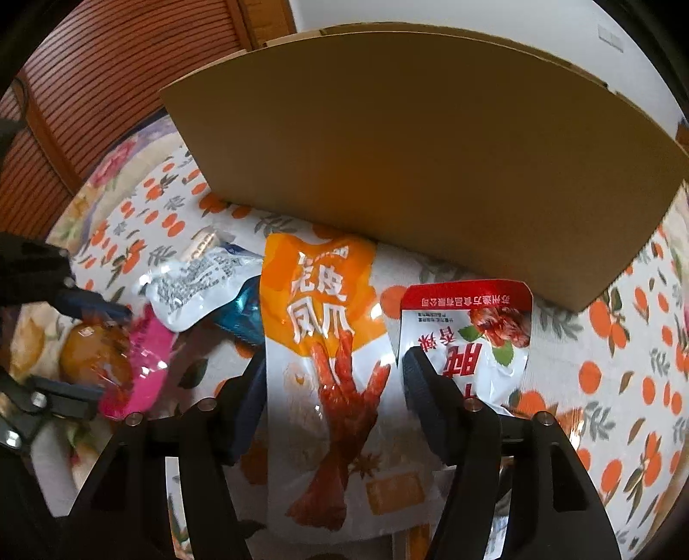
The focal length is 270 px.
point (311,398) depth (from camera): 104 mm
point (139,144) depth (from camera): 339 mm
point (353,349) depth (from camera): 120 mm
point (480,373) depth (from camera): 95 mm
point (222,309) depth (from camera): 128 mm
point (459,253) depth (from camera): 137 mm
